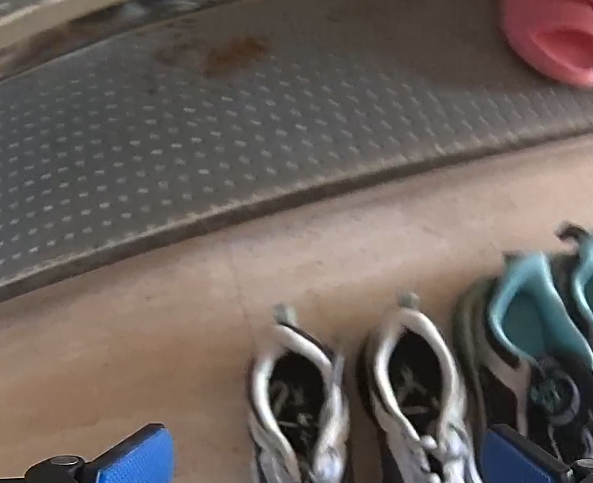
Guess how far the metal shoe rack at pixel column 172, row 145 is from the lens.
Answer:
50.1 cm
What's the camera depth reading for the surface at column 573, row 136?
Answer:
50.2 cm
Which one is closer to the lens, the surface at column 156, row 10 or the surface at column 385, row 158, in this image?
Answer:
the surface at column 385, row 158
